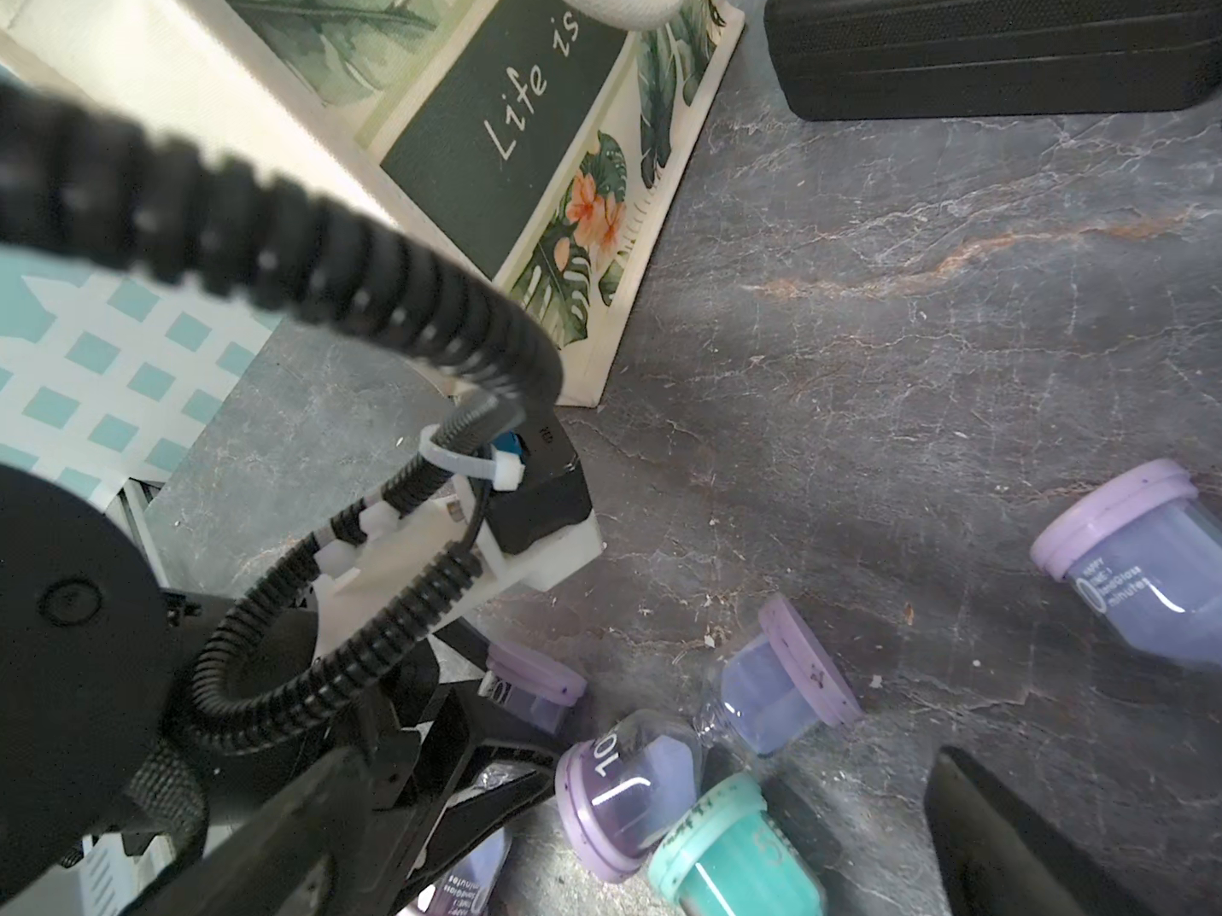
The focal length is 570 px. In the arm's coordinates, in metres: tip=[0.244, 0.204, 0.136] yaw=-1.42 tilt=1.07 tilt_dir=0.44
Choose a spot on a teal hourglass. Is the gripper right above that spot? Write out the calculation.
Teal hourglass: pixel (737, 883)
Spot straight below the gripper: (826, 816)
Error right in the picture ≈ -0.020 m
Error up in the picture ≈ -0.016 m
Picture right, in the arm's axes = (cos(yaw), sin(yaw)) = (cos(-1.42), sin(-1.42)) = (0.150, -0.989)
Picture up, in the arm's axes = (-sin(yaw), cos(yaw)) = (0.989, 0.150)
Move = error right · picture right + error up · picture up = -0.020 · (0.150, -0.989) + (-0.016) · (0.989, 0.150) = (-0.019, 0.017) m
Target = tip + move = (0.244, 0.204) + (-0.019, 0.017) = (0.225, 0.221) m
Length of the move = √((-0.019)² + 0.017²) = 0.025 m
Lined up (within 0.02 m)? 0.025 ≥ 0.02, so no
